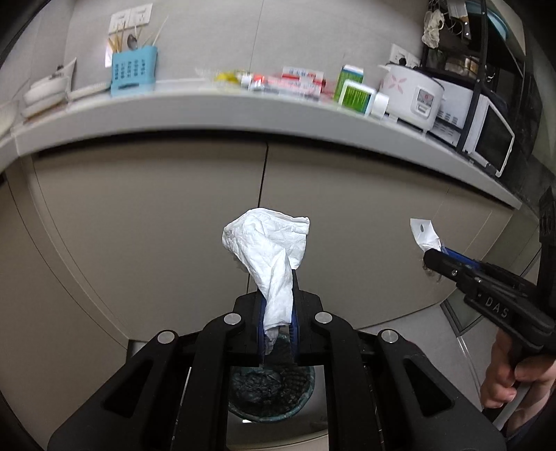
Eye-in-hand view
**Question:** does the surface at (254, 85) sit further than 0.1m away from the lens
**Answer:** Yes

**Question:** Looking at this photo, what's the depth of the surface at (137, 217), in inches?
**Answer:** 10.6in

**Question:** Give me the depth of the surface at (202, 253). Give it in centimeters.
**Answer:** 34.0cm

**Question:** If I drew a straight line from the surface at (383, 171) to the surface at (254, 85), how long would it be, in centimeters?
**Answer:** 22.1cm

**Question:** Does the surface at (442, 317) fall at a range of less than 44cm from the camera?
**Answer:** No

